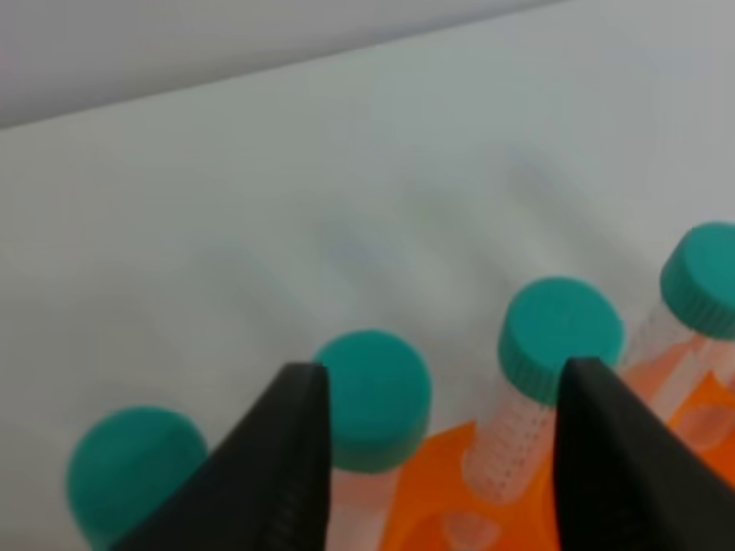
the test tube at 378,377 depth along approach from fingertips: 0.041 m
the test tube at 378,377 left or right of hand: left
